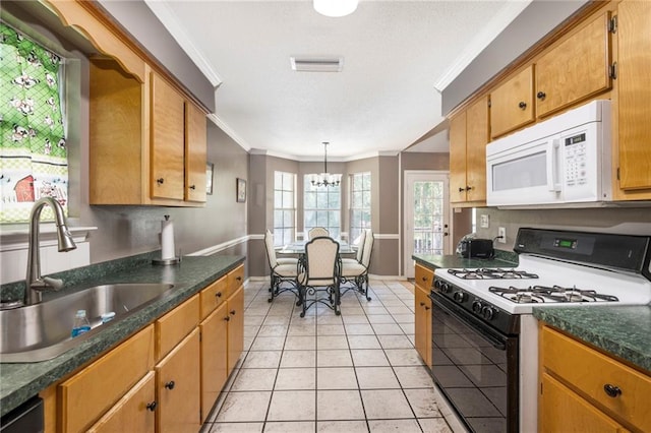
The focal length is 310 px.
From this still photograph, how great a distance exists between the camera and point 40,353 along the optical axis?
783 mm

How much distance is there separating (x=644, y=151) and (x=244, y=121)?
366cm

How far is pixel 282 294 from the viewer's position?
4.71 meters

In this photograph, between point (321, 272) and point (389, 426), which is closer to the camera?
point (389, 426)

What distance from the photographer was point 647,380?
80 cm

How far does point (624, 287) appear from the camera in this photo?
134cm

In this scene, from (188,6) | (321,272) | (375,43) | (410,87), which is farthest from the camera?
(321,272)

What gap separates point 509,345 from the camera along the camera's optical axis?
4.11ft

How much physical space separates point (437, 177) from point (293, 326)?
3.89m

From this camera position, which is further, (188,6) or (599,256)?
(188,6)

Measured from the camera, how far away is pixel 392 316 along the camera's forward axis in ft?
12.2

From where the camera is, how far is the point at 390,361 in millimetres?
2586

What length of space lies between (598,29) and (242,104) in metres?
2.87

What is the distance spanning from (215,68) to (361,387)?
2.67 meters

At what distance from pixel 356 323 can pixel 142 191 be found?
2.63 meters

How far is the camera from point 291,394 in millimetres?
2115

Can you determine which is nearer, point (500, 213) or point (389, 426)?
point (389, 426)

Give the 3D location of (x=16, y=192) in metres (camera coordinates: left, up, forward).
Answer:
(1.29, 0.10, 1.28)

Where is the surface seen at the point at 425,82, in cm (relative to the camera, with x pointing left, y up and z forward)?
(-89, 118, 272)

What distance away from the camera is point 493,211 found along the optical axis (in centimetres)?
253

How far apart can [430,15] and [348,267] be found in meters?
3.17

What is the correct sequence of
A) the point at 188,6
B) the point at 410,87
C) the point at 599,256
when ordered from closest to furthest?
the point at 599,256 → the point at 188,6 → the point at 410,87

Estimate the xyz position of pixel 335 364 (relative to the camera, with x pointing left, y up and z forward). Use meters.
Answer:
(-0.08, -1.22, 2.53)
